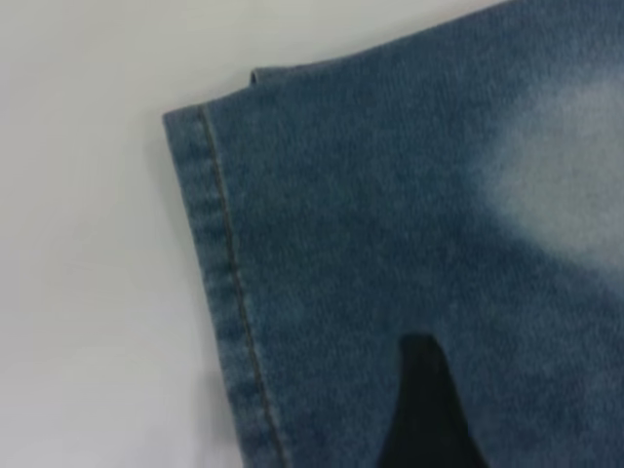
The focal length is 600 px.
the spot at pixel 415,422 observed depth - 9.1 cm
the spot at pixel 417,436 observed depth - 8.8 cm
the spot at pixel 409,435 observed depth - 8.8 cm
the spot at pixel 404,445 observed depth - 8.6 cm
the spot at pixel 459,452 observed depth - 8.4 cm
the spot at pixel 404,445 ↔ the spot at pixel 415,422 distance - 0.7 cm
